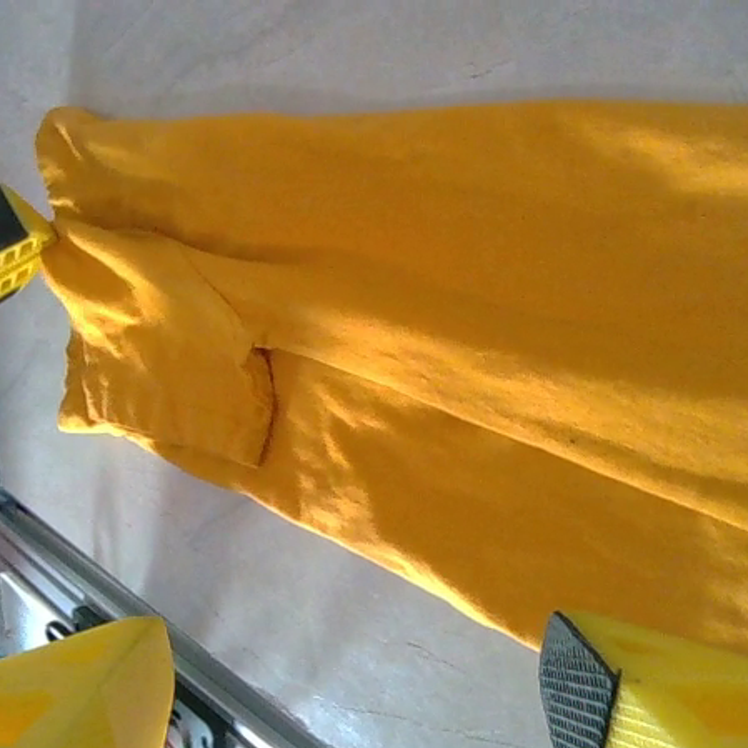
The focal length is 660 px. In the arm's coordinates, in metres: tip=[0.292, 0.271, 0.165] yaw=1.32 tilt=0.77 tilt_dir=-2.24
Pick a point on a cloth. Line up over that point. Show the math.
Cloth: pixel (487, 250)
Spot straight below the gripper: (672, 451)
Error right in the image ≈ -0.065 m
Error up in the image ≈ 0.063 m
Image right, in the arm's axes = (cos(yaw), sin(yaw)) = (cos(1.32), sin(1.32)) = (0.248, 0.969)
Image up, in the arm's axes = (-sin(yaw), cos(yaw)) = (-0.969, 0.248)
Move = error right × image right + error up × image up = -0.065 × (0.248, 0.969) + 0.063 × (-0.969, 0.248) = (-0.077, -0.047) m
Goal = tip + move = (0.292, 0.271) + (-0.077, -0.047) = (0.215, 0.224) m
Distance to move = √((-0.077)² + (-0.047)²) = 0.090 m
Lined up before the move (within 0.02 m)? 0.090 ≥ 0.02, so no
